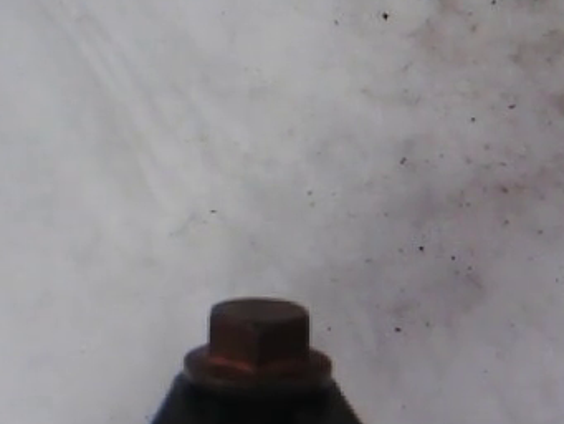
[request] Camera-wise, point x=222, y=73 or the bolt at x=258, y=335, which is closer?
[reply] the bolt at x=258, y=335
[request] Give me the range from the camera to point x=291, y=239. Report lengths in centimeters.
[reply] roughly 24 cm
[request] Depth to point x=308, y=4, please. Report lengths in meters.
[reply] roughly 0.26 m
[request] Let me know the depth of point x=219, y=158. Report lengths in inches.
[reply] roughly 10 in
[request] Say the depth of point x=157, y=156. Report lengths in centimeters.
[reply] roughly 25 cm
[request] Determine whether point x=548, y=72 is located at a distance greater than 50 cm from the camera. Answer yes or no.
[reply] no
